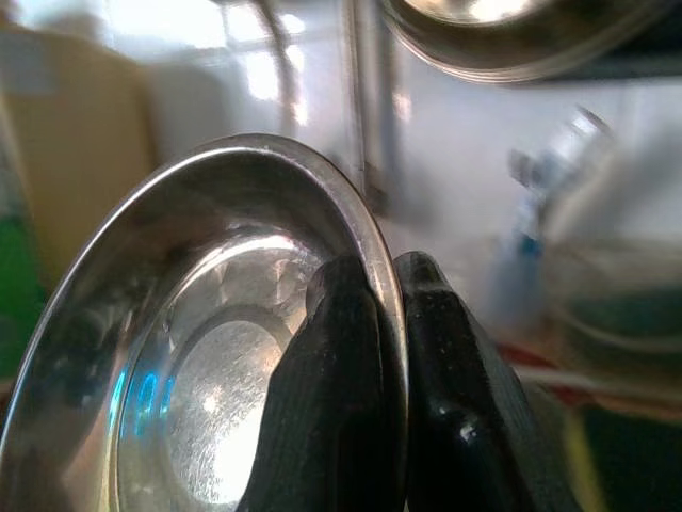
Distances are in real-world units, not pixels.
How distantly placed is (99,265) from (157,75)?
426 millimetres

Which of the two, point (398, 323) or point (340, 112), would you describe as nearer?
point (398, 323)

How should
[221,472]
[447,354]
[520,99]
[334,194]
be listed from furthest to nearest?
1. [520,99]
2. [221,472]
3. [334,194]
4. [447,354]

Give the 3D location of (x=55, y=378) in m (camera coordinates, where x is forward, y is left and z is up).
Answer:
(0.166, 0.109, -0.050)

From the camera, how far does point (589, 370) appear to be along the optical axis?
0.297m

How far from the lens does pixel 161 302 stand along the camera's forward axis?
18.2cm

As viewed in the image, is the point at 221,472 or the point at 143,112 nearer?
the point at 221,472

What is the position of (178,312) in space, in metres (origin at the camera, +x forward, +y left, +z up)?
(0.178, 0.067, -0.026)

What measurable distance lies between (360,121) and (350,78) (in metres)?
0.056

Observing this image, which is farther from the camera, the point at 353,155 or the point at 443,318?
the point at 353,155

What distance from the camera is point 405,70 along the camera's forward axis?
1.285 feet

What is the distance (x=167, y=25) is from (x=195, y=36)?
4.1 centimetres

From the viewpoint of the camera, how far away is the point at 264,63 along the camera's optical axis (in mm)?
450

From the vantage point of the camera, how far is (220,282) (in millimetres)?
171

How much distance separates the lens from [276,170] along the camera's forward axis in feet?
0.409

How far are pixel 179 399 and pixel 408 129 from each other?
32.2cm

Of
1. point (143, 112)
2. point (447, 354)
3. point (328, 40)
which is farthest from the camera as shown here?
point (143, 112)

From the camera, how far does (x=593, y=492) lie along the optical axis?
0.205 meters

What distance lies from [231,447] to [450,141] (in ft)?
1.088

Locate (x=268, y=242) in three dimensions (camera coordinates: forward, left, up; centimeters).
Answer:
(16.0, 2.7, 0.3)

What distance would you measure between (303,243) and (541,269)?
25.4cm

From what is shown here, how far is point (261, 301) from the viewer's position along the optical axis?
0.511ft

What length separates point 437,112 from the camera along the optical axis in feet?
1.283
